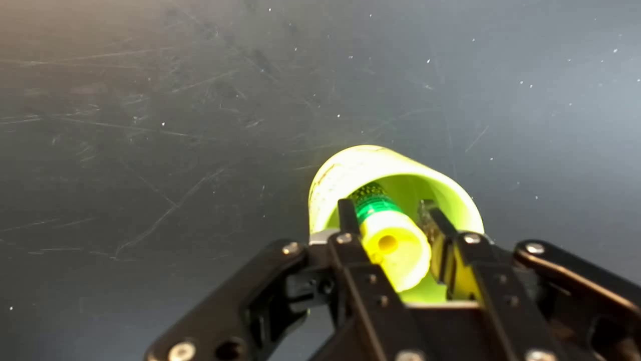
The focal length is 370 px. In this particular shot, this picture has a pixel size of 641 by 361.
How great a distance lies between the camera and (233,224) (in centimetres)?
26.9

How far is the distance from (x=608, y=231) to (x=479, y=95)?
15.6cm

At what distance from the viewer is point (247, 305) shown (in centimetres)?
9.3

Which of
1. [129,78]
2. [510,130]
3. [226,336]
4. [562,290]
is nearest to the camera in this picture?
[226,336]

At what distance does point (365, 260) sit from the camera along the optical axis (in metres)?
0.112

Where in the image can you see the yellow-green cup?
(350,176)

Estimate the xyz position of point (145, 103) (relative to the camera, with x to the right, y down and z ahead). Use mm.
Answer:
(-118, -53, 246)

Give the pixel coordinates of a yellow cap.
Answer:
[395, 253]

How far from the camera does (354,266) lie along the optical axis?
10.3 cm

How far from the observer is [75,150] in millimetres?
250

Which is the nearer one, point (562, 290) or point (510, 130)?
point (562, 290)

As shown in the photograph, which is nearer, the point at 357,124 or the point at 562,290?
the point at 562,290

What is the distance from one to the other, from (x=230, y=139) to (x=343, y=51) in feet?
0.320

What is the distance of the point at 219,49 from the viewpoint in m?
0.241

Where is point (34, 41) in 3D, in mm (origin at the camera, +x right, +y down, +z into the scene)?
(-183, -89, 233)

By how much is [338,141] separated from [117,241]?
176 mm

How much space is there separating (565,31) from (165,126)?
0.283 meters

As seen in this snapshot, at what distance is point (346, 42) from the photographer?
246 millimetres

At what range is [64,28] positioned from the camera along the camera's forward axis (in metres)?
0.233
